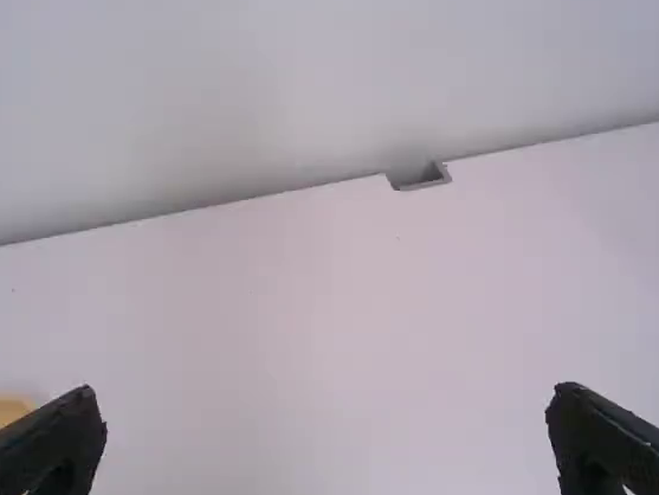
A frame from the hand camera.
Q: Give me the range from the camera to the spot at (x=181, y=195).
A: 47.1 centimeters
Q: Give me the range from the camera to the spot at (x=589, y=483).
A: 8.3 centimeters
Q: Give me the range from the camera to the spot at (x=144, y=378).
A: 34.7 centimeters
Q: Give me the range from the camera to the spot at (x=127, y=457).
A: 31.2 centimeters
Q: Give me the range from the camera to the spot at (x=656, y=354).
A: 37.3 centimeters
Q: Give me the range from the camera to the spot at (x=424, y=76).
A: 44.2 centimeters
